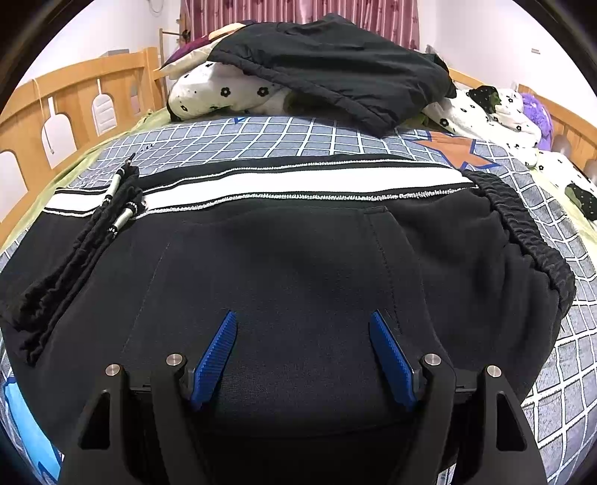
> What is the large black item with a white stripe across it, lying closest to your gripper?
A garment
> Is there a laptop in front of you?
No, there is no laptop in view.
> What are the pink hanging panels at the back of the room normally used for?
Covering a window
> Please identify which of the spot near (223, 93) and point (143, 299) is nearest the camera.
Point (143, 299).
